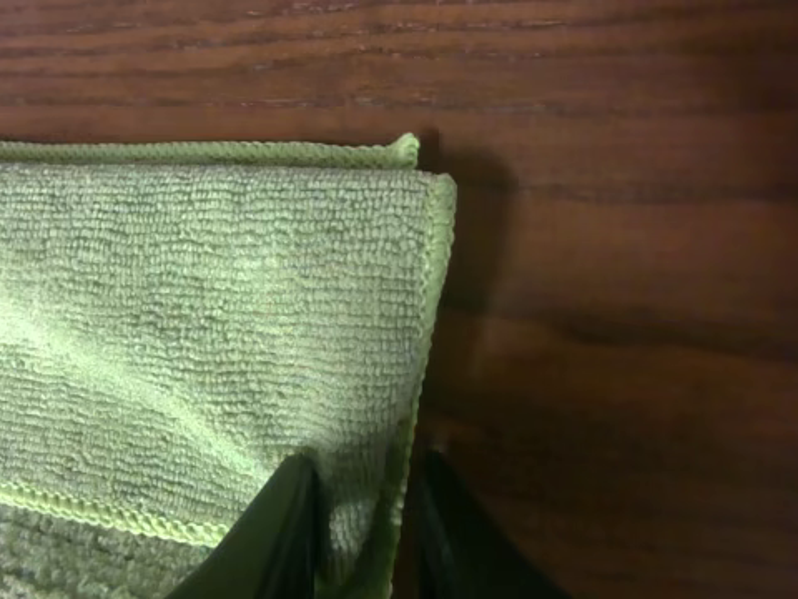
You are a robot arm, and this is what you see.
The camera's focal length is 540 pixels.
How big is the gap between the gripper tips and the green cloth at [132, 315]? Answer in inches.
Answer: 2
